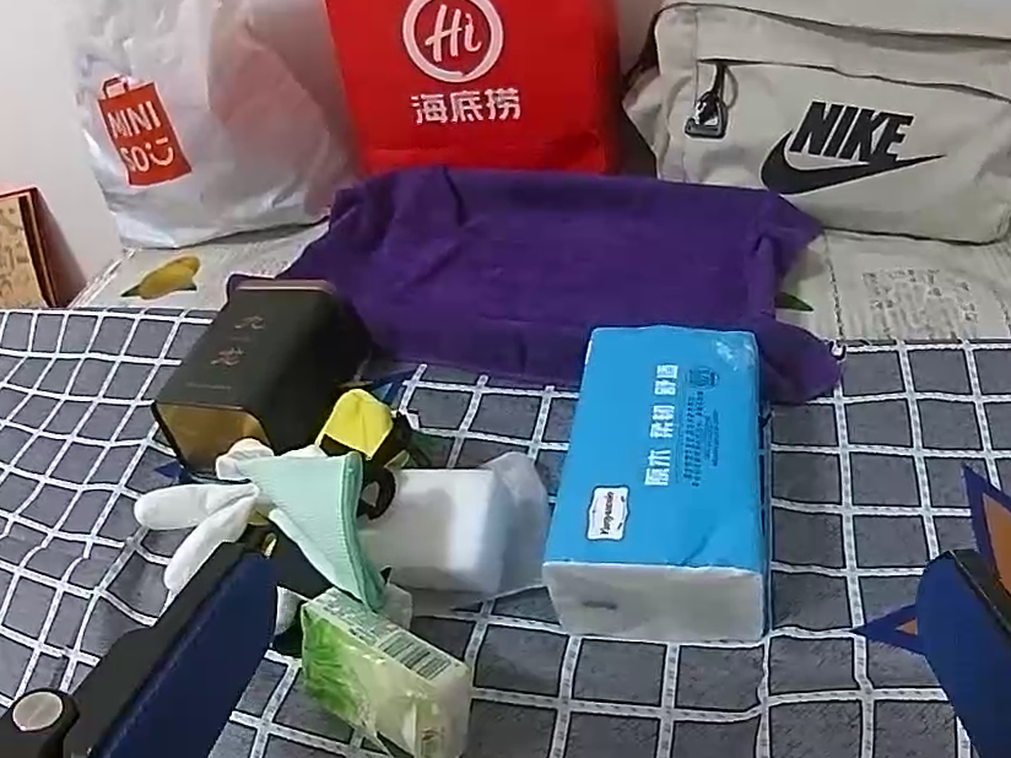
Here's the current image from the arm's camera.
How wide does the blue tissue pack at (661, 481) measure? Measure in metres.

roughly 0.087 m

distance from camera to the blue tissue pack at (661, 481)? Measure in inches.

roughly 12.2 in

